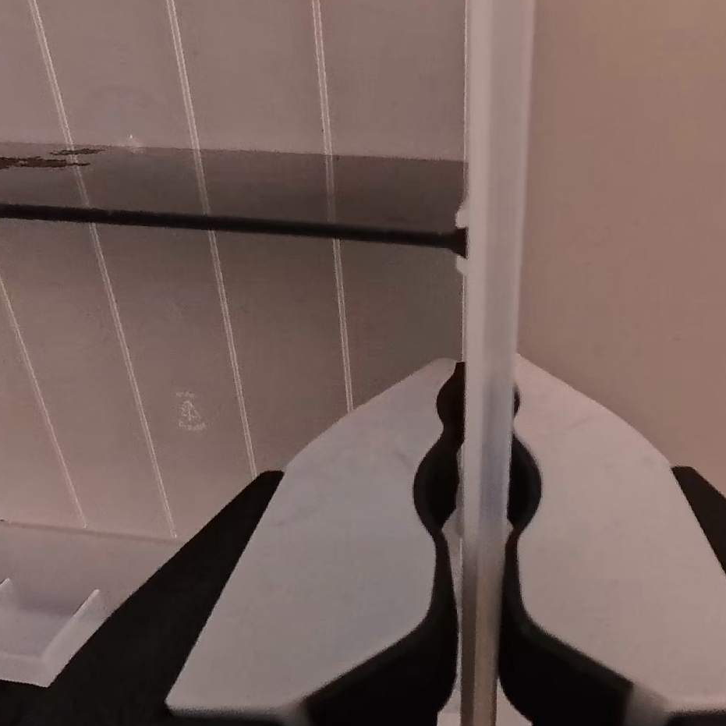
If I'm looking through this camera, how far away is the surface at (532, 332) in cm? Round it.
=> 17 cm, roughly.
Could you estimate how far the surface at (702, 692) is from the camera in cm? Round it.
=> Somewhere near 6 cm.
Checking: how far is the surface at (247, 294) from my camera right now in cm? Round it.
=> Somewhere near 19 cm.
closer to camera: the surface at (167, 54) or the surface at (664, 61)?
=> It looks like the surface at (664, 61) is nearer.
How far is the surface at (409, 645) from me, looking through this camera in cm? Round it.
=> Somewhere near 7 cm.
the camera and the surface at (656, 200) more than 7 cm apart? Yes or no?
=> Yes
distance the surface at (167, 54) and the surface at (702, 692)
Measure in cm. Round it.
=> Approximately 17 cm.
